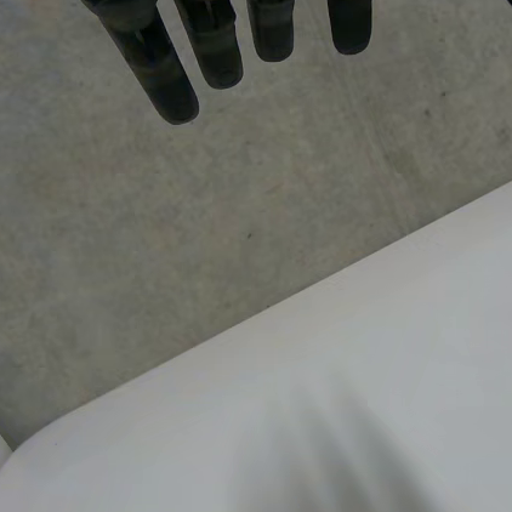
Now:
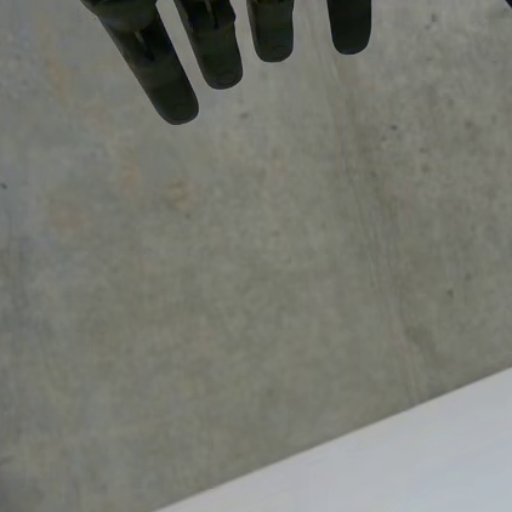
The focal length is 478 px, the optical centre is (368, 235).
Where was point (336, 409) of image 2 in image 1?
[324, 247]
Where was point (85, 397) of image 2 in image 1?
[44, 259]
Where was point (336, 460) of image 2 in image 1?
[331, 290]
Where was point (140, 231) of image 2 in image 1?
[66, 63]
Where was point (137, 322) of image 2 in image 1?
[86, 170]
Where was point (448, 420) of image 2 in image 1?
[442, 236]
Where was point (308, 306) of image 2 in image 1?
[276, 137]
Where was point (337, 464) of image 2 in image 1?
[333, 293]
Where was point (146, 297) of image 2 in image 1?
[90, 141]
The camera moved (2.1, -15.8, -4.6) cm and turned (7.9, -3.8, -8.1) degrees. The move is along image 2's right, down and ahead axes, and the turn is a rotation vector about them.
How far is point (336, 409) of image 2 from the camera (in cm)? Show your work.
Same point in image 1: (324, 247)
Lens distortion: small
Without the rotation = (324, 247) rotated by (-7.9, 3.8, 8.1) degrees = (349, 309)
Shift in y = 309 - 409 = -100 px
Pixels from centre = 309 - 235 = 74 px
Depth = (focal length * move down - pixels from centre * move ahead) / shift = (478 * (-15.8) - 74 * (-4.6)) / (-100) = (-7552.4 - (-340.4)) / (-100) = -7212 / (-100) = 72.1 cm
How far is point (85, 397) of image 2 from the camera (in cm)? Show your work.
Same point in image 1: (44, 259)
Lens distortion: small
Without the rotation = (44, 259) rotated by (-7.9, 3.8, 8.1) degrees = (81, 281)
Shift in y = 281 - 397 = -116 px
Pixels from centre = 281 - 235 = 46 px
Depth = (focal length * move down - pixels from centre * move ahead) / shift = (478 * (-15.8) - 46 * (-4.6)) / (-116) = (-7552.4 - (-211.6)) / (-116) = -7340.8 / (-116) = 63.3 cm
